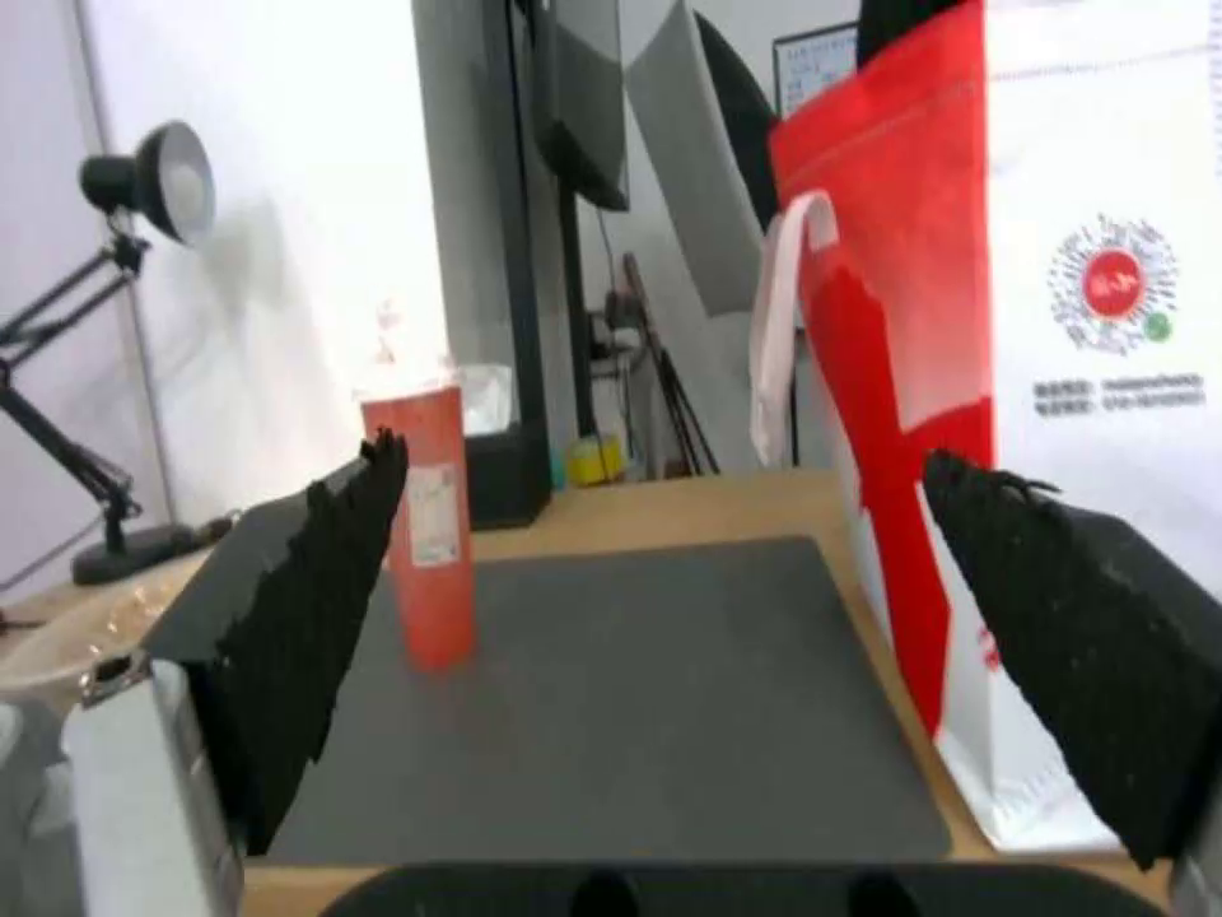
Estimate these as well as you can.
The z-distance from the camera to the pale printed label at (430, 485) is 48 cm.
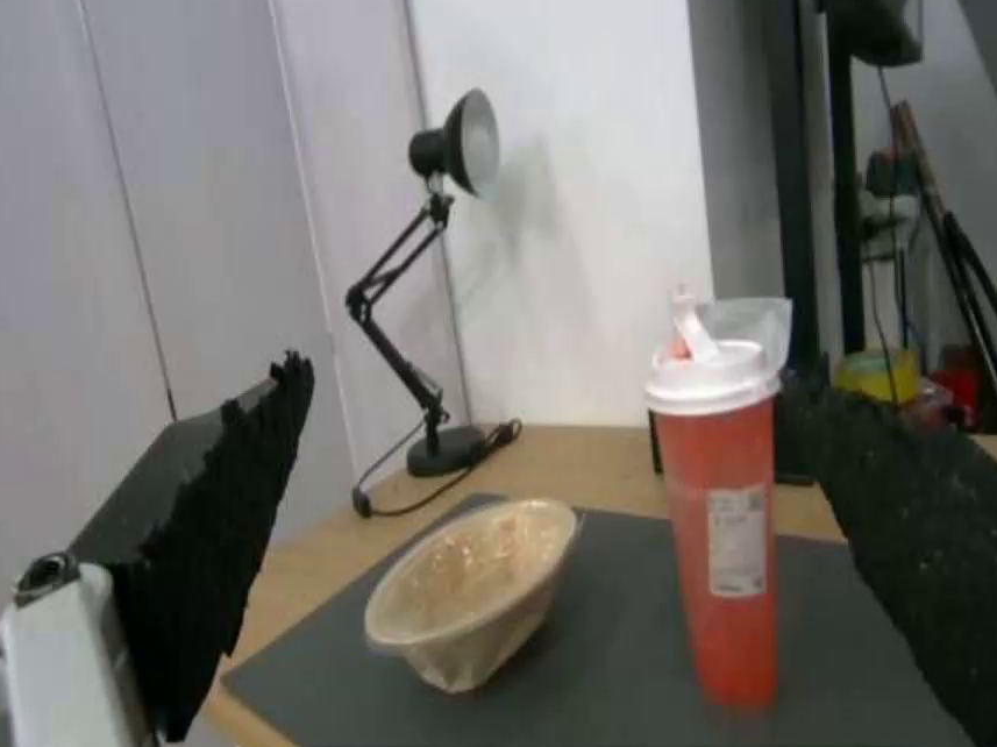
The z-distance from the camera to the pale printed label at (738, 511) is 37 cm.
